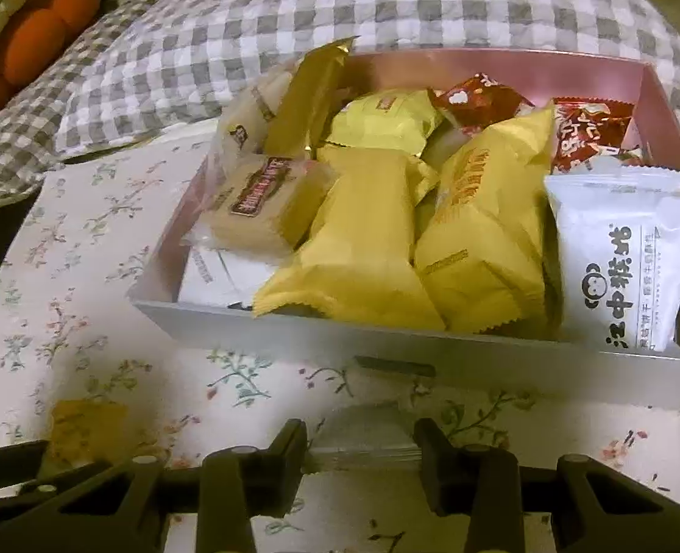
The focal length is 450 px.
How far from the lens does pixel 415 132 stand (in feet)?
0.711

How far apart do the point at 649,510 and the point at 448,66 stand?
0.259m

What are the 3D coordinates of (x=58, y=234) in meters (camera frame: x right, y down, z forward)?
(-0.236, -0.041, 0.327)

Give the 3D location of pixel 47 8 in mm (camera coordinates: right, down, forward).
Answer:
(-406, -386, 450)

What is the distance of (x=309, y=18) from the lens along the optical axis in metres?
0.296

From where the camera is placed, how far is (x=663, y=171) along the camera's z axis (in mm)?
129

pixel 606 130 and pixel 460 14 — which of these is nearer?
pixel 606 130

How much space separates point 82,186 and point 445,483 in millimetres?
389

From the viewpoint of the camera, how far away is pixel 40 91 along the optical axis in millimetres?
419

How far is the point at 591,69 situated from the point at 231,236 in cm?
22.5

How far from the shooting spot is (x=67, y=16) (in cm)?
47.4

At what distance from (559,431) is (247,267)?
0.474ft

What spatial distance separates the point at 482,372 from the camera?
157 mm

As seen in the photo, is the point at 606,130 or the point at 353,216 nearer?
the point at 353,216

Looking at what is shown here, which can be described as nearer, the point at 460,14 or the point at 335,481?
the point at 335,481

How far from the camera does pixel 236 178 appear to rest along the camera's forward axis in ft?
0.596

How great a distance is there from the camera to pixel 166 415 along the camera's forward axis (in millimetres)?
210

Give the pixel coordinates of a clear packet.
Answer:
(364, 442)
